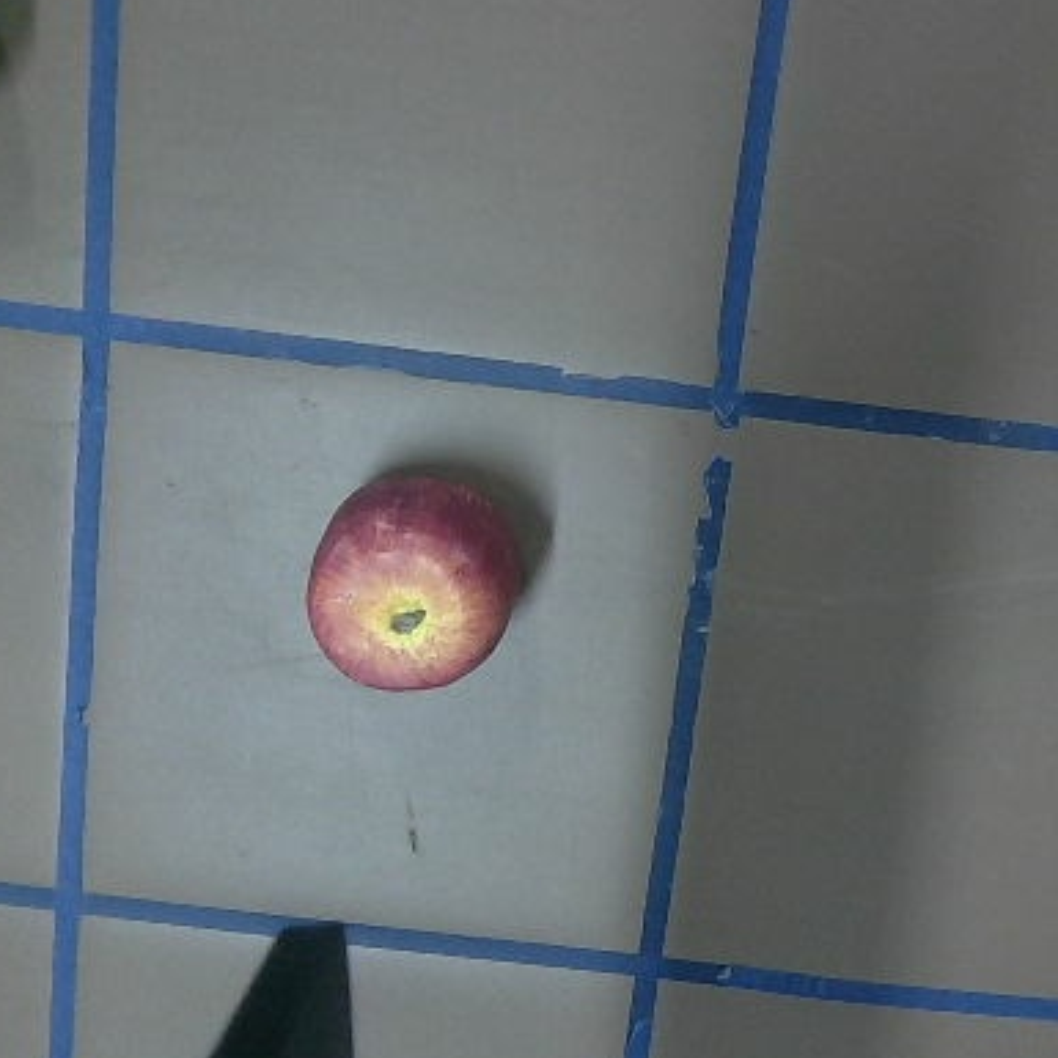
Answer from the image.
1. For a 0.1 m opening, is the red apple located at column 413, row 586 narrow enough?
yes
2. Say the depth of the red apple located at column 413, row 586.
about 435 mm
